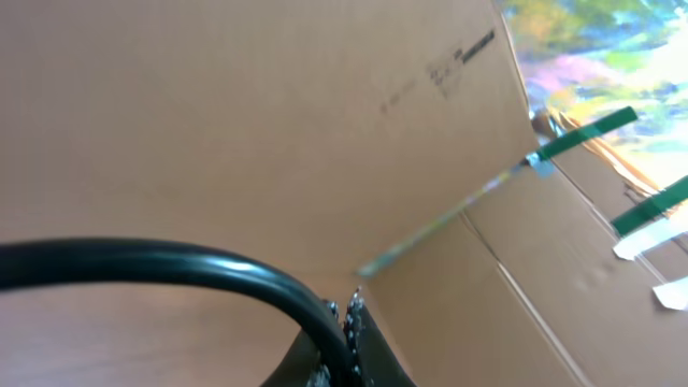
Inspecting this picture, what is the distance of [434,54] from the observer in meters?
0.562

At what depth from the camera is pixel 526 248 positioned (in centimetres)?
104.8

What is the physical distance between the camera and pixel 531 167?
108.9 centimetres

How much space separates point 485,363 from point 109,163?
1092 mm

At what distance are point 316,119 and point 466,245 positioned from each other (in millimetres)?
793

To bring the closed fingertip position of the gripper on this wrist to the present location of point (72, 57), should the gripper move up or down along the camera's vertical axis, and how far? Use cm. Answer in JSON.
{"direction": "up", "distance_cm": 16.9}

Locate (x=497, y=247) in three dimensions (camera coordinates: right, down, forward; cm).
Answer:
(47.9, 16.9, 109.6)

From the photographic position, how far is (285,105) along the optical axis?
1.677 ft

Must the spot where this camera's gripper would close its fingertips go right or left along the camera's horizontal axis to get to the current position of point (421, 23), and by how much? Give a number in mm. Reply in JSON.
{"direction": "right", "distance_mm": 112}

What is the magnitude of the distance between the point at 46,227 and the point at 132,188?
0.124m

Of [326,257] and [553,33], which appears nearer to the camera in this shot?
[326,257]

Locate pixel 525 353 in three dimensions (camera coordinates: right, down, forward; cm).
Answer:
(51.8, 45.7, 99.6)

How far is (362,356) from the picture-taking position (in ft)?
0.208

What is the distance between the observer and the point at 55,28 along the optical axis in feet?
1.041

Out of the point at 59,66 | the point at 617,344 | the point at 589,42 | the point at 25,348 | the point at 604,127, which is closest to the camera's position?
the point at 59,66

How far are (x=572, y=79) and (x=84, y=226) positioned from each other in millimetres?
1289

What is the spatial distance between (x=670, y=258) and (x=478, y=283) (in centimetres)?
47.3

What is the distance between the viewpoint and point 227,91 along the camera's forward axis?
44.9cm

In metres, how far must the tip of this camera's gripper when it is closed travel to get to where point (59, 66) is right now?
0.408

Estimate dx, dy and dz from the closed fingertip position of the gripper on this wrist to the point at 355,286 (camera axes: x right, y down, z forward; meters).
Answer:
(0.037, 0.294, 1.146)

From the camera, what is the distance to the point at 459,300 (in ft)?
3.696

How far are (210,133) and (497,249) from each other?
3.079 ft

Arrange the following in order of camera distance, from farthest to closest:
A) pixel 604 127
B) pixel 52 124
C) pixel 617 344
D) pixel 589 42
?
pixel 589 42, pixel 604 127, pixel 617 344, pixel 52 124

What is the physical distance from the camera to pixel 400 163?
0.790m

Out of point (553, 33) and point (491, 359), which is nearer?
point (491, 359)

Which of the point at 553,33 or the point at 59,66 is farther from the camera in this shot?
the point at 553,33

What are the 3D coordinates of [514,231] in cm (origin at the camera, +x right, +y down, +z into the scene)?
(52.4, 11.6, 107.7)
